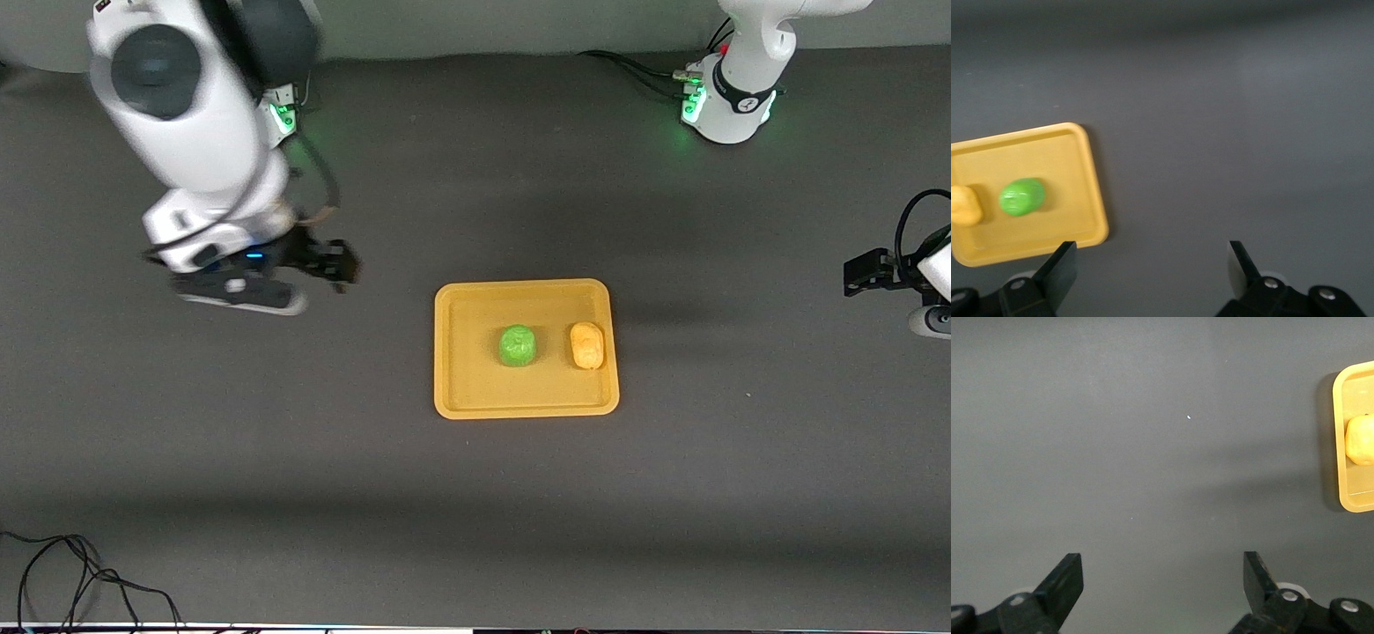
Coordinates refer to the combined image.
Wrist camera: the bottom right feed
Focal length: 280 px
Q1. Sideways and up-down adjustment to point the claw at the potato at [1365, 437]?
A1. Right 12.4 inches and up 3.3 inches

Q2. Tell me how far into the scene the potato at [1365, 437] sits, measured from the camera.
A2. 17.8 inches

